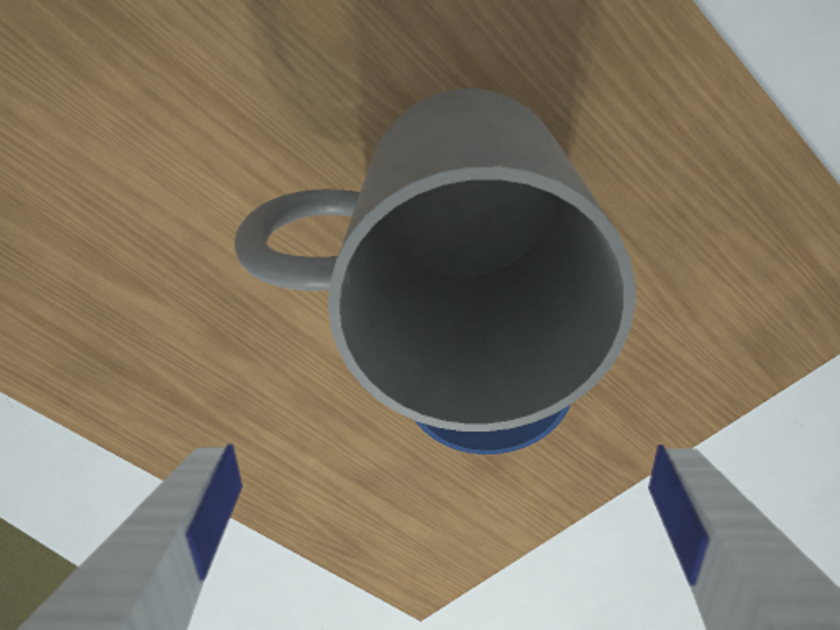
What left/right and up/down correction puts the surface at (x=624, y=622) dead ahead of the jaws? Round it. That's 5 inches to the right and 12 inches down.
Left of the end effector or right of it, where's the surface at (x=145, y=314)? Left, no doubt.
How far does the TCP still need to travel forward to reach the level of the mug at (x=463, y=268)? Round it. Something like 6 inches.
How far apart sideways are the gripper tips and the surface at (x=614, y=371), and in what direction? Round it. It's 3 inches to the right.
